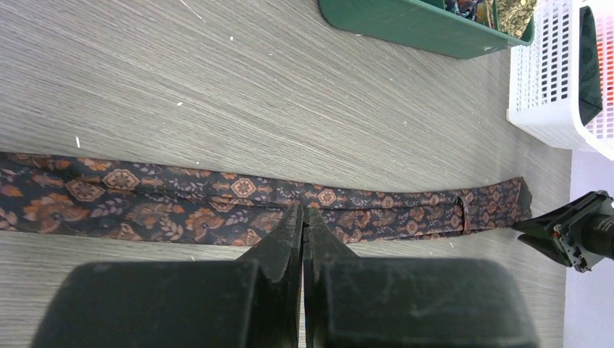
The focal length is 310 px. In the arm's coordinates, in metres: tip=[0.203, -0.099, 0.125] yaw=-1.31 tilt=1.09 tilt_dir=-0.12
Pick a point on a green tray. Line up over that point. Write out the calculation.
Green tray: at (412, 23)
Spot straight below the gripper: (217, 210)
Offset right in the image ≈ 0.169 m
Offset up in the image ≈ 0.184 m
Image right, in the arm's axes = (cos(yaw), sin(yaw)) = (cos(-1.31), sin(-1.31)) = (0.258, -0.966)
Image up, in the arm's axes = (-sin(yaw), cos(yaw)) = (0.966, 0.258)
Move = offset right × image right + offset up × image up = 0.169 × (0.258, -0.966) + 0.184 × (0.966, 0.258) = (0.221, -0.116) m
New position = tip + move = (0.203, -0.099) + (0.221, -0.116) = (0.424, -0.215) m
Length of the move = √(0.221² + (-0.116)²) = 0.250 m
Lined up already (within 0.02 m)? 0.250 ≥ 0.02, so no
